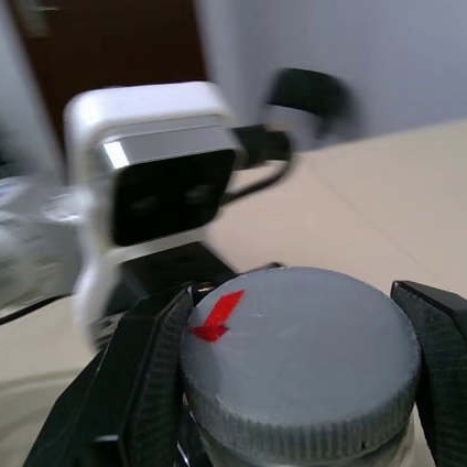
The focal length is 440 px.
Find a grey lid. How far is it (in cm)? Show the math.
Pixel: (308, 379)
Edge pixels: (182, 365), (419, 365)
Apparent size = 419 − 182 = 237 px
Physical size ≈ 4.3 cm
Depth = focal length × physical size / apparent size = 440 × 4.3 / 237 = 8.0 cm
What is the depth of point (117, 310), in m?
0.16
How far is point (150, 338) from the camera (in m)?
0.07
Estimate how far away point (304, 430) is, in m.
0.07
